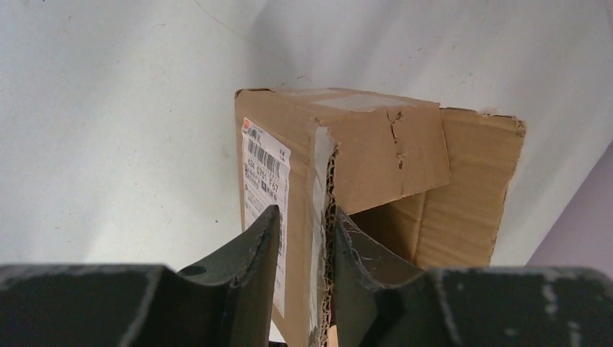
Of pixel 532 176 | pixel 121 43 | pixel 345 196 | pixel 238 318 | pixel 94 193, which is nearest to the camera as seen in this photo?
pixel 238 318

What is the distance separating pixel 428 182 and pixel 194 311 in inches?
6.46

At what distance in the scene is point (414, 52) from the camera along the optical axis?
36.2cm

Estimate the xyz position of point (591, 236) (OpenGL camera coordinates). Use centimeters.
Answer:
(64.1, -14.0, -69.7)

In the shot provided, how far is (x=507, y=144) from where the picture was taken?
173 millimetres

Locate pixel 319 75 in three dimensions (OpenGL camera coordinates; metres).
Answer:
(0.011, 0.101, -0.318)

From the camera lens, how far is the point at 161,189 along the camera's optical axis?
0.29 m

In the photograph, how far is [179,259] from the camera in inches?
12.59

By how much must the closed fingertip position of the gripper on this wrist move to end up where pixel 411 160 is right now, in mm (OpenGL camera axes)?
(61, 26, -27)

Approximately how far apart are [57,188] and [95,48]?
0.380 feet

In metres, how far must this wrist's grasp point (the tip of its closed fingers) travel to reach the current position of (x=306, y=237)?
0.01

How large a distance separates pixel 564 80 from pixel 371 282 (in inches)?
25.95

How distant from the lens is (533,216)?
0.66 metres

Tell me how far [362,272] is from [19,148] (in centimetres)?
27.9

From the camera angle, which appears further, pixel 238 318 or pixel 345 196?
pixel 345 196

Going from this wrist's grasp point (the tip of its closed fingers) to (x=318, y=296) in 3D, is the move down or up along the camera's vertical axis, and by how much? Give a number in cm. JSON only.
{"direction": "down", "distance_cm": 4.0}

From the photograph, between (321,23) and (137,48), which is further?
(321,23)

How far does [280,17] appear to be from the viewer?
28.0cm

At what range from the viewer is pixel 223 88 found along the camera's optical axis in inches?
10.99

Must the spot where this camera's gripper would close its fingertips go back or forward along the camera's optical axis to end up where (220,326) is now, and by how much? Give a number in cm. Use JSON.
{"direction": "back", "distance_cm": 9.2}

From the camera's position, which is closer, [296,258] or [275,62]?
[296,258]

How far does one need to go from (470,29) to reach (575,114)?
1.206 feet

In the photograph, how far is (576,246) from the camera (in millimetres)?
708

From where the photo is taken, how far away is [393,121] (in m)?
0.17

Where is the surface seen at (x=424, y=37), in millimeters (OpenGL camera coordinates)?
(136, 160, -362)

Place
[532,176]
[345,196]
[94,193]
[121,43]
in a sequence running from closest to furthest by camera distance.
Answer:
[345,196]
[121,43]
[94,193]
[532,176]

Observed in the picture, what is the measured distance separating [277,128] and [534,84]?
51.9 cm
